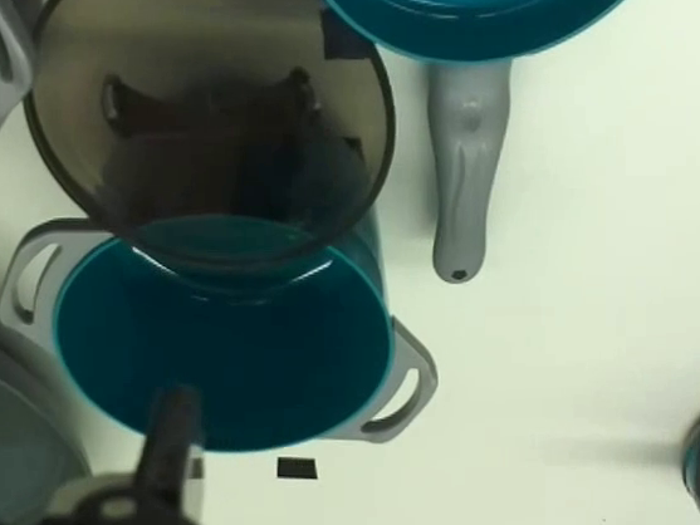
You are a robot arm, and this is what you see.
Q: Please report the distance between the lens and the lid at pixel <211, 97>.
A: 13 in.
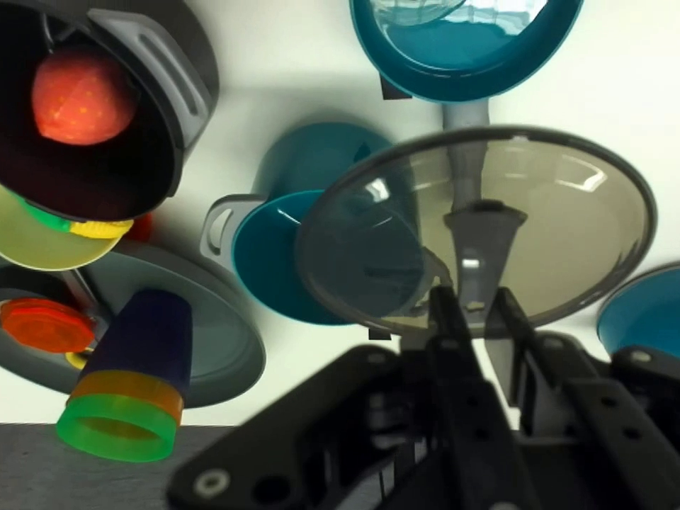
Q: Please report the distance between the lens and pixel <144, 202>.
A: 11 in.
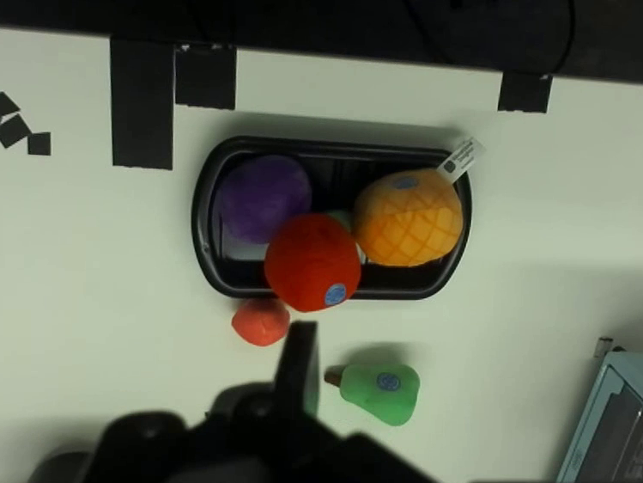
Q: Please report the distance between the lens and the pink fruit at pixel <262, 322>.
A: 23 in.
